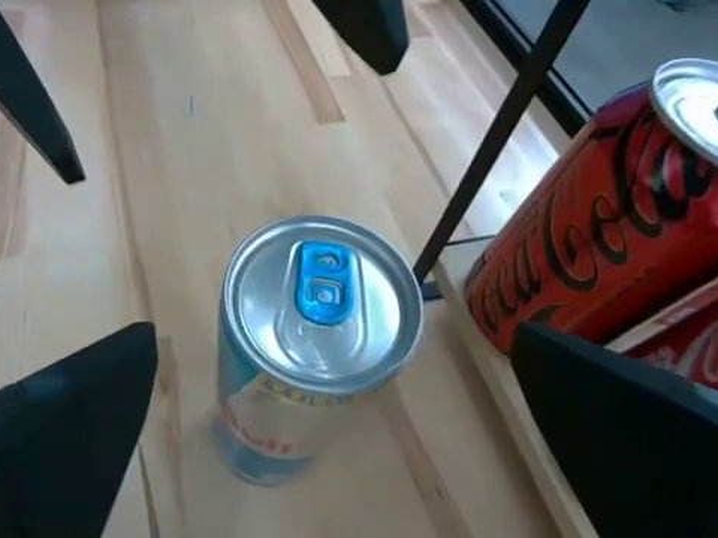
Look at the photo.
Should I tell a person facing the camera to turn to their right from the slim blue-and-silver can at (322, 304) to find the Coca-Cola can at (651, 208)?
Options: yes | no
-> no
If the picture were rotated 90 degrees to the right, would the Coca-Cola can at (651, 208) sit above or below the slim blue-and-silver can at (322, 304)?
Options: below | above
-> below
